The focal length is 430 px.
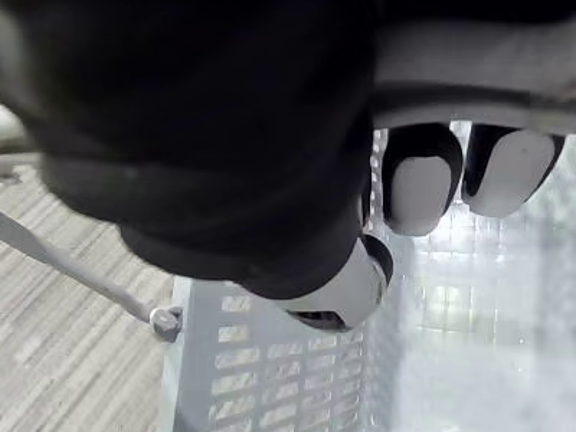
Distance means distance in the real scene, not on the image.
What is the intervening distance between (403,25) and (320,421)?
286mm

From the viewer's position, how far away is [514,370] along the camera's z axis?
1.088 feet

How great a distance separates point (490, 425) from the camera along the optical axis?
32.9cm

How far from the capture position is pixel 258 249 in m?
0.080

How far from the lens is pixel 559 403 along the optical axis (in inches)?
12.18

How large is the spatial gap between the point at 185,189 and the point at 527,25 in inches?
2.35

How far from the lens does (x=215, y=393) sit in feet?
0.813

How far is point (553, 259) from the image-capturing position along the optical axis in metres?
0.308

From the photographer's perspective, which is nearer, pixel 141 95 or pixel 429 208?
pixel 141 95

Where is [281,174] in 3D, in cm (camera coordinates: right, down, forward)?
(-0.1, -0.6, 6.9)

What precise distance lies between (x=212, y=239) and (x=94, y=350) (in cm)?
84.7

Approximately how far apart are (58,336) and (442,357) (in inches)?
30.85

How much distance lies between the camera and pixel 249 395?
0.857 ft

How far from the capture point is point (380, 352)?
361mm

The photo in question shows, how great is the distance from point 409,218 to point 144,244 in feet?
0.184

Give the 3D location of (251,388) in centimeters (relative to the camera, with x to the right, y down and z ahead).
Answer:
(-2.2, 10.4, 26.1)

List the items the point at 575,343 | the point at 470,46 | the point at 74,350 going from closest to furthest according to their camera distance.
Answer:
1. the point at 470,46
2. the point at 575,343
3. the point at 74,350

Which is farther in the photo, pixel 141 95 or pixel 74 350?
pixel 74 350

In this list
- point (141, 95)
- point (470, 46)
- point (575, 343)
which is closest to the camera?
point (141, 95)

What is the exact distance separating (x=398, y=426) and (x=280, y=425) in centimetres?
12.9

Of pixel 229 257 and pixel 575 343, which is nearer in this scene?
pixel 229 257

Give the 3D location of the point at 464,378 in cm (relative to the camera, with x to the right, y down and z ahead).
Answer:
(14.8, 13.6, 34.6)

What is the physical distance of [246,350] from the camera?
262 millimetres
